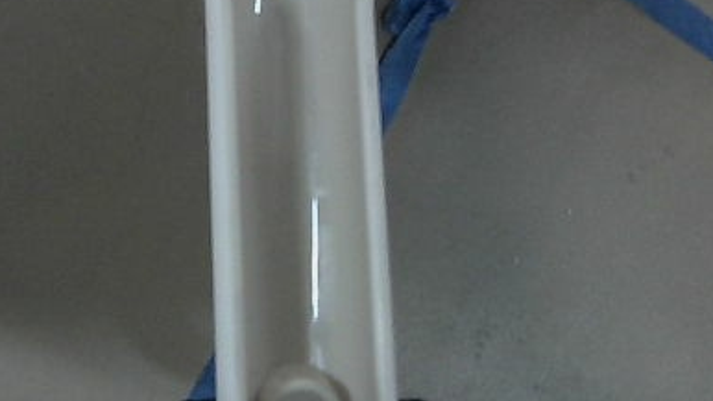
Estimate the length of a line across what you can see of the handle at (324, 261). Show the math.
Actual size: about 2.9 cm
Opposite edges: (214, 266), (386, 259)
Apparent size = sqrt((386 - 214)^2 + (266 - 259)^2) = 172 px
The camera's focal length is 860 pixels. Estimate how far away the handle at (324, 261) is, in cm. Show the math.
Distance from the camera = focal length * actual size / apparent size = 860 * 2.9 / 172 = 14.5 cm
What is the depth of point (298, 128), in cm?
15.2
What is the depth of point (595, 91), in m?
0.234
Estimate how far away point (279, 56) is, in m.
0.154
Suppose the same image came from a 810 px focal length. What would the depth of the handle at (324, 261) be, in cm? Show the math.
Distance from the camera = focal length * actual size / apparent size = 810 * 2.9 / 172 = 13.7 cm
